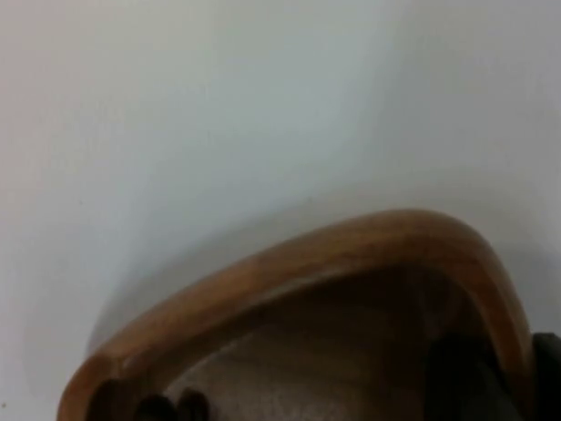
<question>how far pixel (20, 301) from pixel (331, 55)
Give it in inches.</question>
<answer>3.5 inches</answer>
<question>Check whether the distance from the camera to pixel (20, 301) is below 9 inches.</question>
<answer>yep</answer>
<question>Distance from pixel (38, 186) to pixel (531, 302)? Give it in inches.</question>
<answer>4.5 inches</answer>
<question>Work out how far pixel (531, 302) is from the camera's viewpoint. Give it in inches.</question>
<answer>4.9 inches</answer>
